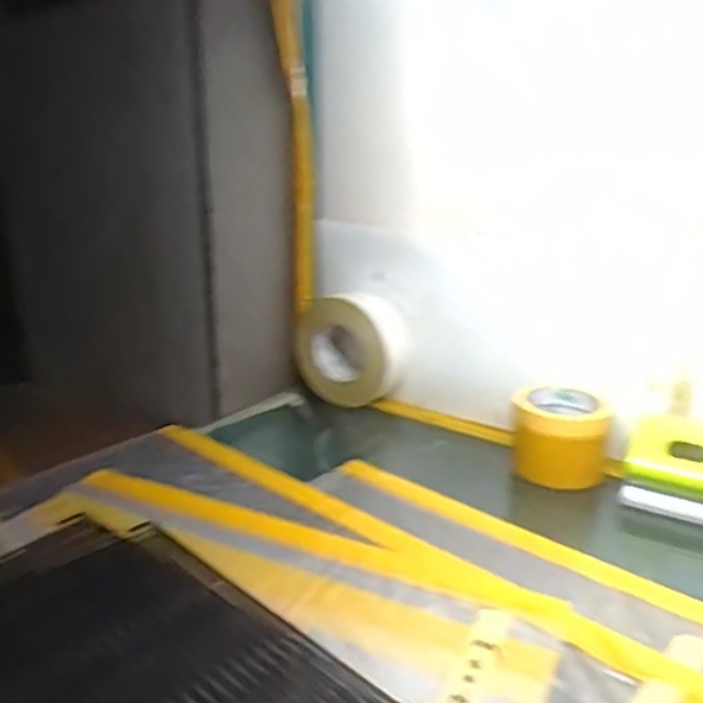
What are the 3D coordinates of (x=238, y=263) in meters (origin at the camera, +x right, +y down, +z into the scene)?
(-0.207, -0.161, 1.266)

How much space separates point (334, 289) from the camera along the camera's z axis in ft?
3.06

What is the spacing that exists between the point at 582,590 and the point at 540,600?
0.116ft

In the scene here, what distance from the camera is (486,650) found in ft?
1.58

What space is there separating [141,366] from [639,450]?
123.7 cm

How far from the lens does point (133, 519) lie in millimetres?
651

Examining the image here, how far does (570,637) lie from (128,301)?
1.14 metres

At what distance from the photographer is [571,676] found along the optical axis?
0.46m

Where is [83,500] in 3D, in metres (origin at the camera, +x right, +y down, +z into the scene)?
(-0.260, 0.145, 0.674)

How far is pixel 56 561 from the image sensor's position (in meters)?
0.60

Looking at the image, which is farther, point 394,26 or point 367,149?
point 367,149

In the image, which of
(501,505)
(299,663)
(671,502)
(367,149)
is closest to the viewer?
(299,663)

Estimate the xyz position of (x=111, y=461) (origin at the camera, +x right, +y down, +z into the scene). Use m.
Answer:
(-0.278, 0.127, 0.802)

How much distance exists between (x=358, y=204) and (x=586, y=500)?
46.3 cm

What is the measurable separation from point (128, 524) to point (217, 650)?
0.19 metres

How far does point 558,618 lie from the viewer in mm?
508

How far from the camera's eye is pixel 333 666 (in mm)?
471

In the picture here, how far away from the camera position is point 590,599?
0.53 m

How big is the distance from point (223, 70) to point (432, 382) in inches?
22.13

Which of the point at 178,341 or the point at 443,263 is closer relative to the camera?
the point at 443,263

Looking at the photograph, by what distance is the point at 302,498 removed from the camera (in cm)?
70.4

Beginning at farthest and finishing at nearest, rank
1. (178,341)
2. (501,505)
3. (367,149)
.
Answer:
(178,341) > (367,149) > (501,505)

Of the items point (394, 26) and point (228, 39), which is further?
point (228, 39)
